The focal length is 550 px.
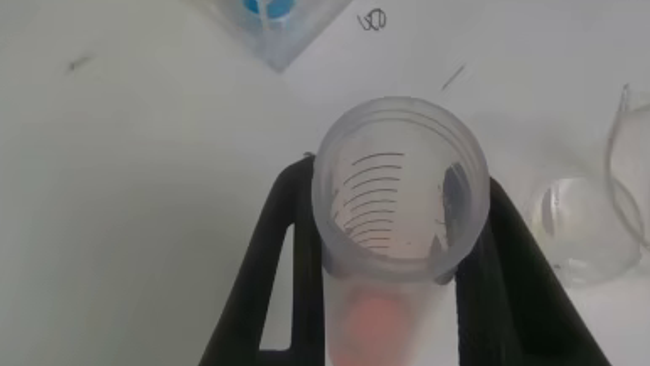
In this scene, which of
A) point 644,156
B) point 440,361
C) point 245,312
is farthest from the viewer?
point 644,156

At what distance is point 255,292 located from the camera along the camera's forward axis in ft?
0.295

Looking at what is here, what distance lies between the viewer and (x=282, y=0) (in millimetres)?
311

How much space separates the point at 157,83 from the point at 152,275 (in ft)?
0.386

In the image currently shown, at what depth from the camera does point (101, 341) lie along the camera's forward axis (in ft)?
0.986

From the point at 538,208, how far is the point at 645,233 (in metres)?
0.065

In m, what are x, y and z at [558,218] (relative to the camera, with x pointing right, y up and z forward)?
(0.136, -0.021, 0.315)

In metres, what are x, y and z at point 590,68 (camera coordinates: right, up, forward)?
(0.168, 0.072, 0.342)

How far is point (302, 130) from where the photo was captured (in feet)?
1.093

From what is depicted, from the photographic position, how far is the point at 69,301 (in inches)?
12.07

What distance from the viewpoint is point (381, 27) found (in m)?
0.351

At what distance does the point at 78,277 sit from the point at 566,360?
0.293m

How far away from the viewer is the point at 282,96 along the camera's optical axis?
0.338 meters

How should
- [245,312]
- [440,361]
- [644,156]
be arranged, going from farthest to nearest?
[644,156] → [440,361] → [245,312]

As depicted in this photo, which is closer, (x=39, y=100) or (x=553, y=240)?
(x=553, y=240)

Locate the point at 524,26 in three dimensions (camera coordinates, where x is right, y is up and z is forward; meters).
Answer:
(0.128, 0.100, 0.351)

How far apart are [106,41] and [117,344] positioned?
186 mm

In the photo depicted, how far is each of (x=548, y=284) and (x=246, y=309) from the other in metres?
0.049

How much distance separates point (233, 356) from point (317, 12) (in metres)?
0.296

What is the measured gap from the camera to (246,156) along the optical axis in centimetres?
32.9

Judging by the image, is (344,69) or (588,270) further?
(344,69)

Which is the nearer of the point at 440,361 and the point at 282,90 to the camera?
the point at 440,361

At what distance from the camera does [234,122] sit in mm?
334
